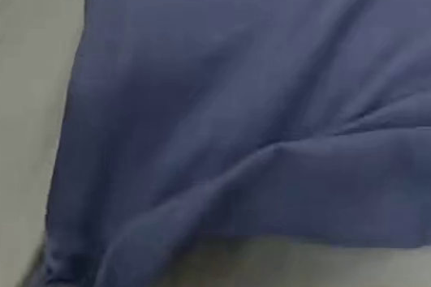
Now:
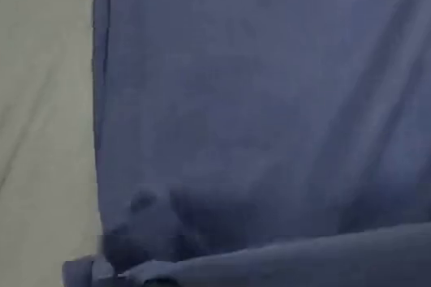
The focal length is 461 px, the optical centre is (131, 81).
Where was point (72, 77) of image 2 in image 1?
out of view
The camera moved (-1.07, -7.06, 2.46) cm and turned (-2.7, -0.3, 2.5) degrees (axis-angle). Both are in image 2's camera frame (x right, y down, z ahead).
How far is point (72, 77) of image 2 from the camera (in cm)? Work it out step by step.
Match in image 1: out of view, so can't triangulate
Depth by eye ≈ 23.9 cm
